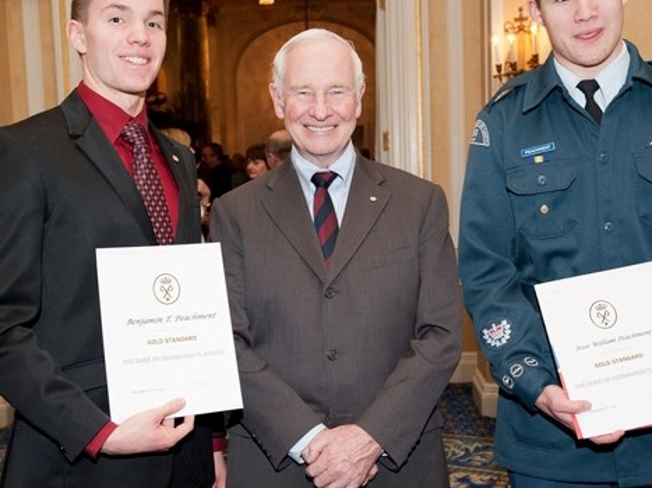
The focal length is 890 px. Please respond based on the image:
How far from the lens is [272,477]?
67.7 inches

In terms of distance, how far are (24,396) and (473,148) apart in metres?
1.01

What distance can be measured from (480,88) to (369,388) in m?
4.22

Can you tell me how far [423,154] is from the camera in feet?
19.4

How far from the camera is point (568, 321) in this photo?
1.59 m

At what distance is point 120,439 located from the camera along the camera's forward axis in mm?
1497

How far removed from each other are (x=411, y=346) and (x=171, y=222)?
537 mm

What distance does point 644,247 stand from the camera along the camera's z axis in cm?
171

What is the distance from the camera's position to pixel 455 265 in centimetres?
185

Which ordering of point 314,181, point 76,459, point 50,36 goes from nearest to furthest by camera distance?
point 76,459, point 314,181, point 50,36

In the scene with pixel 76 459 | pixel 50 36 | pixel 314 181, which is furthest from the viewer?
pixel 50 36

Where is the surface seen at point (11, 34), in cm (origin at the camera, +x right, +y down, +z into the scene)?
(-204, -136, 575)

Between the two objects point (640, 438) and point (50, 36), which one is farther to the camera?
point (50, 36)

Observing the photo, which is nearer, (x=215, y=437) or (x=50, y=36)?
(x=215, y=437)

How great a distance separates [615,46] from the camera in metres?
1.74

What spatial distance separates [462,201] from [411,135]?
411 centimetres

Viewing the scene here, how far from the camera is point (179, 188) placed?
6.02ft

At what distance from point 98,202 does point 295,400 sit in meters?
0.52

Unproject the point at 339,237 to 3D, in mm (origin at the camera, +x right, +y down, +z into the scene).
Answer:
(27, -12, 1766)

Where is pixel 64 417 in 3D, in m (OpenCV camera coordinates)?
(-0.45, 0.30, 1.50)

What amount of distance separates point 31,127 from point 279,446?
0.76 m

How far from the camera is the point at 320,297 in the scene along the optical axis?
1738 mm
